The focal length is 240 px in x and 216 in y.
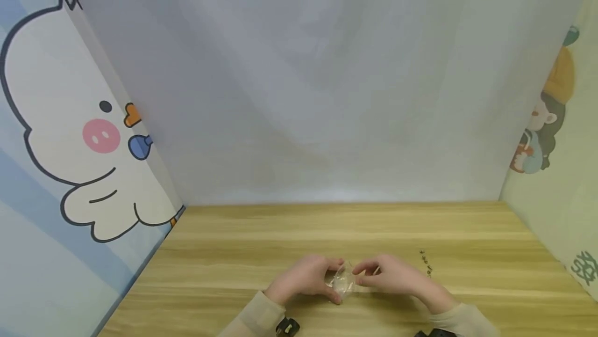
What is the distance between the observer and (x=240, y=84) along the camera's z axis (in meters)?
0.63

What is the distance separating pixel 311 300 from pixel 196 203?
51.1 cm

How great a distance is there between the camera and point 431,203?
69.5 centimetres

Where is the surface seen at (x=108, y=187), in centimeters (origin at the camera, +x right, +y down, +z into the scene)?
(-46.3, 4.8, 56.7)

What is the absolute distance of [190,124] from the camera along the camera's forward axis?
69.0 cm

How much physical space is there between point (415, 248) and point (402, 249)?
0.110 feet

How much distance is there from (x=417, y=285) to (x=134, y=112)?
2.566ft

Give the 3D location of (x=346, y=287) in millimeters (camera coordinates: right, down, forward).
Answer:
(97, 294, 538)

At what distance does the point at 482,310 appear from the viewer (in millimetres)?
440

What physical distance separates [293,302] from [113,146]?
1.920 ft

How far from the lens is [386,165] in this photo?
2.206ft

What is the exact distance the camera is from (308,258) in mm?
499

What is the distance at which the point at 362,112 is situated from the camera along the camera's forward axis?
62.3cm

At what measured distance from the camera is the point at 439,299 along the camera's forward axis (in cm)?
38.1

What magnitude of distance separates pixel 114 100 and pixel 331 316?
0.73 meters

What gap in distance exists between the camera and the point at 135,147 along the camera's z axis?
0.64 m

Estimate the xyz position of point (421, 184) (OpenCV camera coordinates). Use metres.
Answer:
(0.340, 0.047, 0.686)
